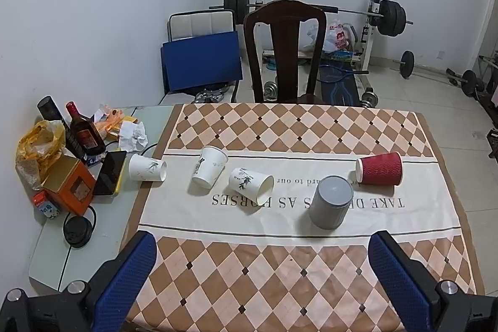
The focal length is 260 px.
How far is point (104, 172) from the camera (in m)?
0.614
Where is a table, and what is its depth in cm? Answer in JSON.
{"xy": [301, 275], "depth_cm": 46.2}
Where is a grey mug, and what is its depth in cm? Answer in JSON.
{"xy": [330, 202], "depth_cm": 46.5}
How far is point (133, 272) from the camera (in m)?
0.084
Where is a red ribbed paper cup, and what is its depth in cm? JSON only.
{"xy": [380, 168], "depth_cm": 55.3}
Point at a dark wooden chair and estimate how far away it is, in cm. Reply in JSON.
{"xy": [285, 48], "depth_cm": 115.2}
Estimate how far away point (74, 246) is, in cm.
48.3
